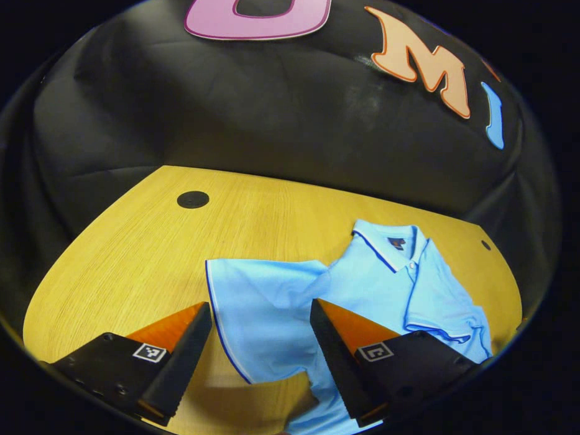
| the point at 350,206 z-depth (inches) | 14.8 |
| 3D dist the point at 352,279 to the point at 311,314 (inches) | 3.5 |
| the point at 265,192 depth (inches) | 13.5 |
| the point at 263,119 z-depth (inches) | 12.3 |
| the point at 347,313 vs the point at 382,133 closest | point at 347,313 |
